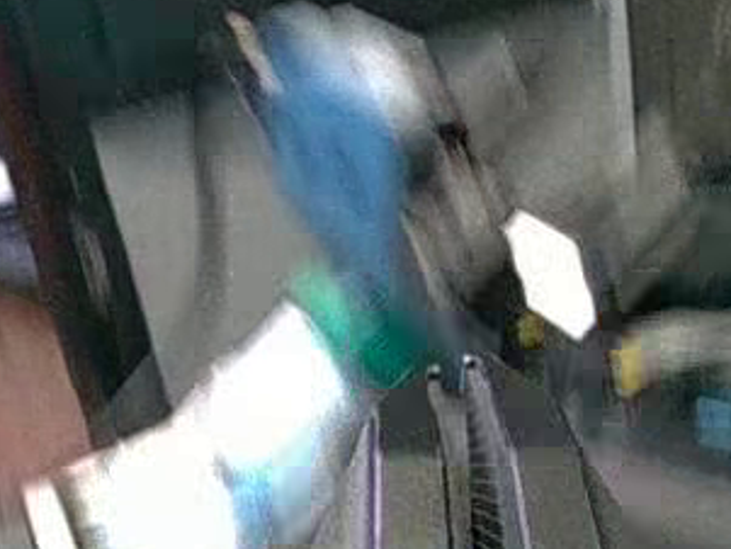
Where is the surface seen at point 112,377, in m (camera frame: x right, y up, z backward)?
(-0.203, -0.082, -0.783)

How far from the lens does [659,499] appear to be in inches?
18.52

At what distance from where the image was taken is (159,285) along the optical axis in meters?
0.78

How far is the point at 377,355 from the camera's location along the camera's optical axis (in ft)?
0.98

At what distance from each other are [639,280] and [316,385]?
0.59m

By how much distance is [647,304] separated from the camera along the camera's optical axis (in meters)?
0.84

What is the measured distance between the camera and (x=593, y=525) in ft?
0.26

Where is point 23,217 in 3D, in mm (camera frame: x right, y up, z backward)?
(-273, 46, -773)

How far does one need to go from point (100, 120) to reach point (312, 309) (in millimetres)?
506

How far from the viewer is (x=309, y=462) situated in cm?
30.3

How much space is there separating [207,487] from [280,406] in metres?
0.03

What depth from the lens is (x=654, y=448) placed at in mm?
506

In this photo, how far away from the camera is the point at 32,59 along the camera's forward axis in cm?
71.6

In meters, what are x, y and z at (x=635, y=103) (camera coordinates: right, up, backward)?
(0.241, 0.153, -0.878)

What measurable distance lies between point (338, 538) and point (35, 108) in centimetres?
70.3

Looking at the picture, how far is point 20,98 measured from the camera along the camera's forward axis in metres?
0.73

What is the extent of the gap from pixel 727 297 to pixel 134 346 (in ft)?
1.62
